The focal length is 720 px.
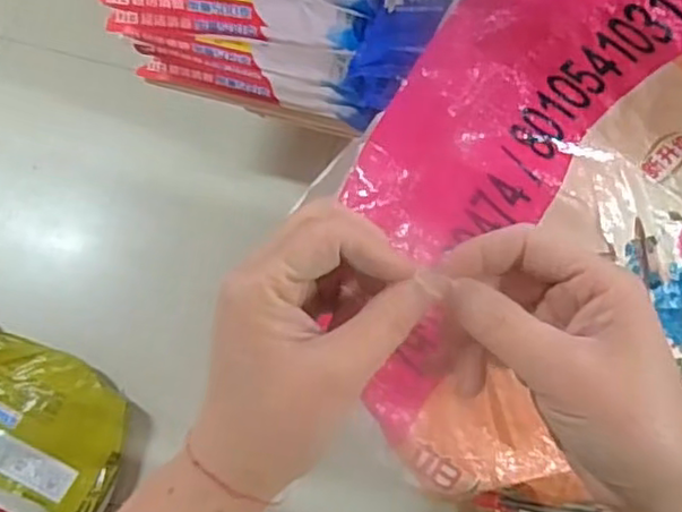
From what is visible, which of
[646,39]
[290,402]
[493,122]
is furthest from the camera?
[493,122]

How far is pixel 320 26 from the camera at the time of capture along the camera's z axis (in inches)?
38.77

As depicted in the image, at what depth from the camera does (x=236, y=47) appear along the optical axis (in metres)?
1.071

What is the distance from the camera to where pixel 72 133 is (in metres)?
1.485

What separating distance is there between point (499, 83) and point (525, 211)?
0.092 meters

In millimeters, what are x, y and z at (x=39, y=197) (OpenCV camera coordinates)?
(-605, -123, 1448)

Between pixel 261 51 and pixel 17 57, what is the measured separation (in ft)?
2.342

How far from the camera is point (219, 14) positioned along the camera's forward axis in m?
1.004

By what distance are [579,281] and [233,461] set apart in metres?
0.147

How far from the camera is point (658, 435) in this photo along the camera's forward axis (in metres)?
0.266

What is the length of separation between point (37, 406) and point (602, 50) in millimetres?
1138

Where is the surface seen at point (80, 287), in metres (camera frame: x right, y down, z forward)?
(-0.503, 0.052, 1.423)

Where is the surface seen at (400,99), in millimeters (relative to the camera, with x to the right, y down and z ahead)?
(42, -110, 488)

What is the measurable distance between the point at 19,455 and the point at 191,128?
0.665 m

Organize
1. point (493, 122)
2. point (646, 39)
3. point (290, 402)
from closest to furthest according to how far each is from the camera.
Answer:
1. point (290, 402)
2. point (646, 39)
3. point (493, 122)

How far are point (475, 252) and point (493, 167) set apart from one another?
21.7cm

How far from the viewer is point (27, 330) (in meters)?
1.388

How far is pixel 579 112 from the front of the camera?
1.658 ft

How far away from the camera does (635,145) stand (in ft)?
1.694

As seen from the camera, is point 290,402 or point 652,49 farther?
point 652,49

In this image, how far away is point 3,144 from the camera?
57.74 inches

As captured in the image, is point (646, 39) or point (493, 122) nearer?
point (646, 39)
